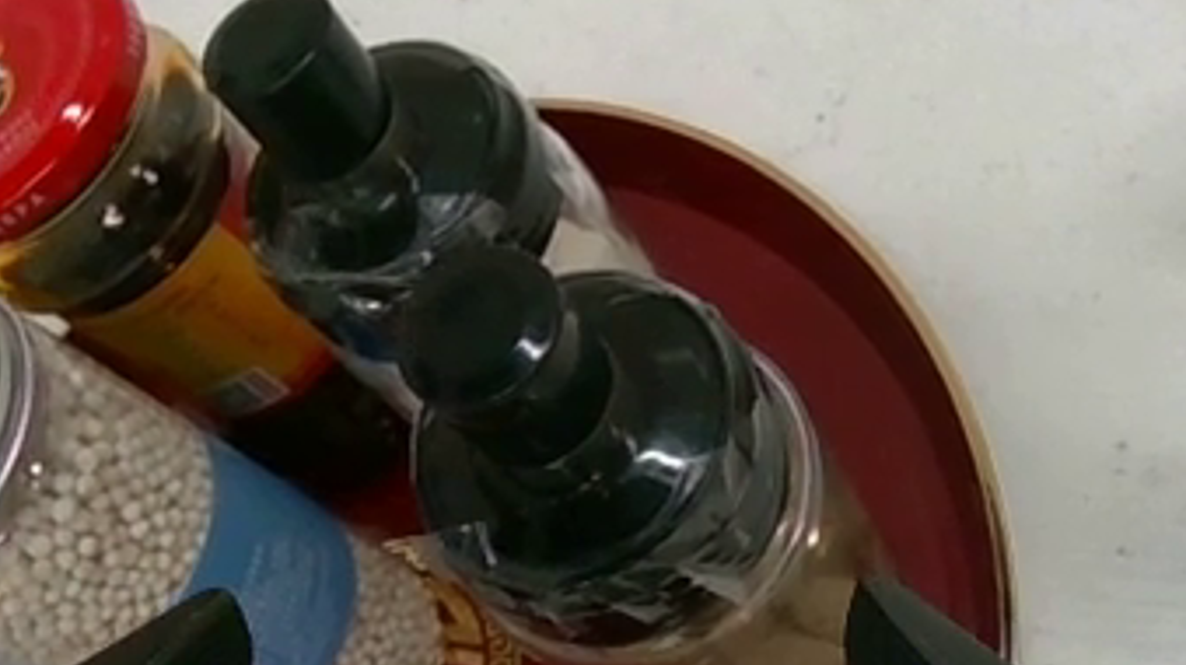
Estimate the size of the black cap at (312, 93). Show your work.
Real size ≈ 3.2 cm
Edges: (237, 7), (366, 154)
Size in pixels = √((366 - 237)² + (154 - 7)²) = 196 px
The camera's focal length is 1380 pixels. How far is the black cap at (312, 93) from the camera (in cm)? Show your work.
Depth = focal length × real size / size in pixels = 1380 × 3.2 / 196 = 22.5 cm
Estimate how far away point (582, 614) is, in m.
0.205
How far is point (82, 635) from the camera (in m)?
0.242
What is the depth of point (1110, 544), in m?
0.283
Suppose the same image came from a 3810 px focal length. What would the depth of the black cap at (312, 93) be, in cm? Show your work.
Depth = focal length × real size / size in pixels = 3810 × 3.2 / 196 = 62.2 cm
